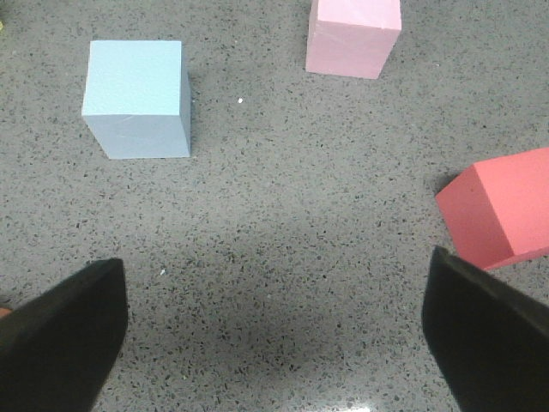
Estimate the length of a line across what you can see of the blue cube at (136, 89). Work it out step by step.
Actual size ≈ 8.1 cm
Opposite edges: (136, 41), (136, 157)
Size in the image = 157 - 41 = 116 px
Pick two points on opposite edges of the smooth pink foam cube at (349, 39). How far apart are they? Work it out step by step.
Actual size ≈ 6.6 cm
Opposite edges: (308, 39), (395, 39)
Size in the image = 395 - 308 = 87 px
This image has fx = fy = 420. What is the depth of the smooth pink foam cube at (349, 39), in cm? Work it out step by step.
Depth = focal length · actual size / size in the image = 420 · 6.6 / 87 = 31.9 cm
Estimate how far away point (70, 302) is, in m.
0.076
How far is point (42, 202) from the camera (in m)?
0.300
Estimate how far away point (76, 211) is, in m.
0.299
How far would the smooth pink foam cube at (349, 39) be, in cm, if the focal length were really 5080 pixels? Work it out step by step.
Depth = focal length · actual size / size in the image = 5080 · 6.6 / 87 = 385.4 cm
